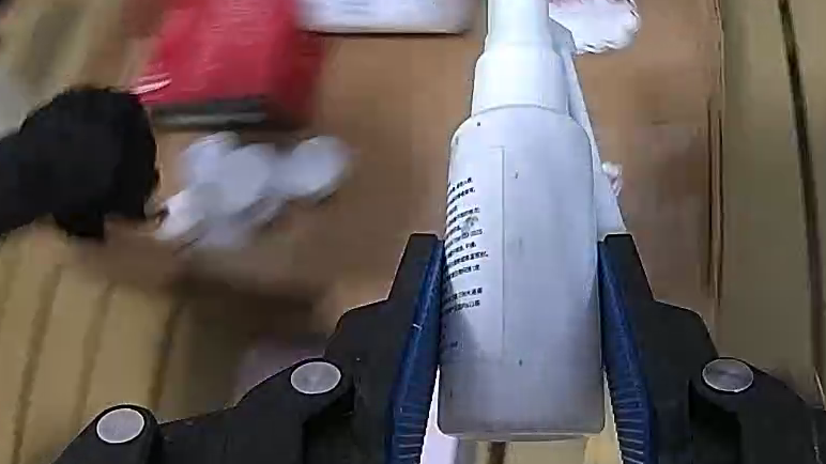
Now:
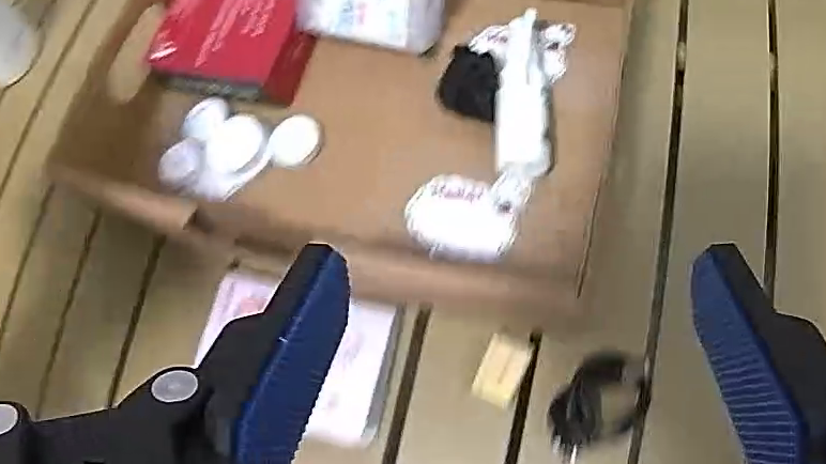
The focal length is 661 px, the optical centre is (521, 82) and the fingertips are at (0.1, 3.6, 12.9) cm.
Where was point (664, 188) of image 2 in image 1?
[797, 154]
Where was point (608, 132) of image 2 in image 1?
[710, 90]
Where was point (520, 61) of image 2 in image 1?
[579, 21]
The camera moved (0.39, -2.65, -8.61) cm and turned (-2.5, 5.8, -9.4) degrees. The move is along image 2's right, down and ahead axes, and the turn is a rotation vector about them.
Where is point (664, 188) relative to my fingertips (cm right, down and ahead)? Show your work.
Same point in image 1: (797, 154)
Lens distortion: too large to triangulate
Depth ≈ 35.1 cm
Right of the camera ≈ 7.8 cm
Down from the camera ≈ 5.8 cm
Offset = (right, down, depth) − fingertips = (7.8, 5.8, 35.1) − (0.1, 3.6, 12.9) = (7.7, 2.2, 22.2) cm
Between the fingers? no
